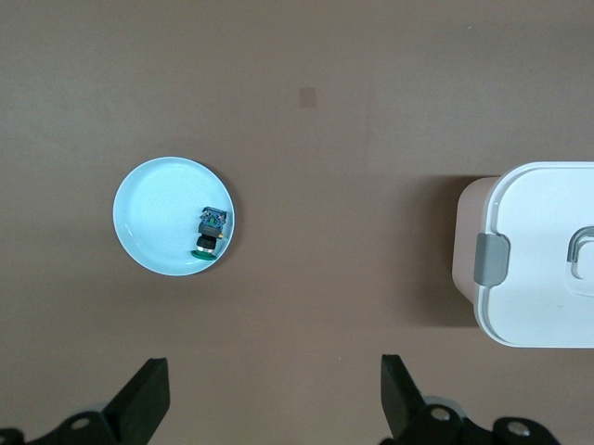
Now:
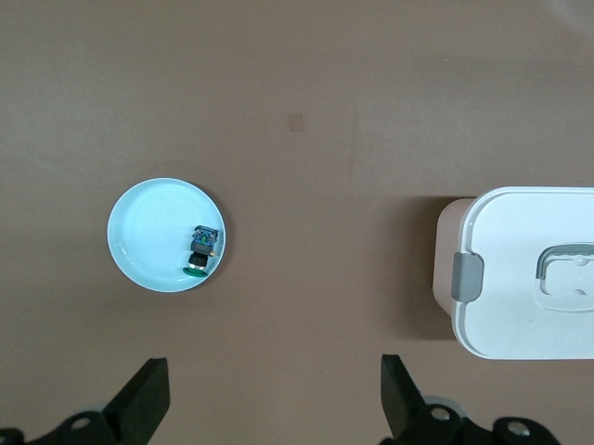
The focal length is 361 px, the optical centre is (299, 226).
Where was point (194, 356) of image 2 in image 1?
[203, 341]
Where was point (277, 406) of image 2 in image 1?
[289, 393]
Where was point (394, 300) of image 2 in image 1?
[411, 285]
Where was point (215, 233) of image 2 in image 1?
[224, 214]
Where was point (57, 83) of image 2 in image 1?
[58, 58]
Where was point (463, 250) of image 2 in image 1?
[488, 231]
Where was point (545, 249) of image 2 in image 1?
[578, 230]
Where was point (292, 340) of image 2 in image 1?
[304, 326]
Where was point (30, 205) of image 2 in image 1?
[34, 186]
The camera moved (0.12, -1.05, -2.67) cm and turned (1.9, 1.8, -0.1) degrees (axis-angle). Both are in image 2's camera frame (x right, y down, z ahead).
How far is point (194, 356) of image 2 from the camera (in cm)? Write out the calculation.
In image 1: (203, 341)
Lens distortion: small
Corrected for the turn = (203, 341) rotated by (-1.9, -1.8, 0.1) degrees = (189, 355)
Parallax in x = 189 − 194 = -5 px, too small to triangulate
Depth ≈ 62.0 cm
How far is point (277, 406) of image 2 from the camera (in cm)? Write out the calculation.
In image 1: (289, 393)
Lens distortion: small
Corrected for the turn = (289, 393) rotated by (-1.9, -1.8, 0.1) degrees = (277, 408)
Parallax in y = 408 − 406 = 2 px, too small to triangulate
Depth ≈ 64.2 cm
